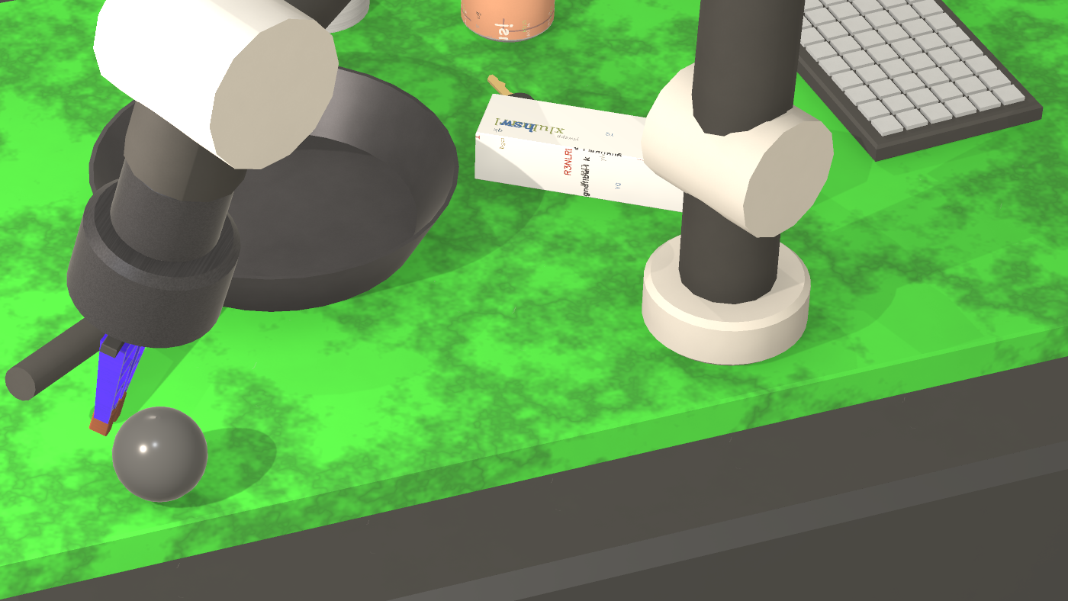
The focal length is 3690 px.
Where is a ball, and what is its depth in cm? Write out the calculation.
Pixel: (159, 454)
Edges: (112, 454), (207, 454)
Apparent span = 207 - 112 = 95 px
Real span ~ 5.6 cm
Depth = focal length * real span / apparent span = 3690 * 5.6 / 95 = 217.5 cm
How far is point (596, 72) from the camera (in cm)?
256.5
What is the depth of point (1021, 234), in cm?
243.2
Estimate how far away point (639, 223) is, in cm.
243.0
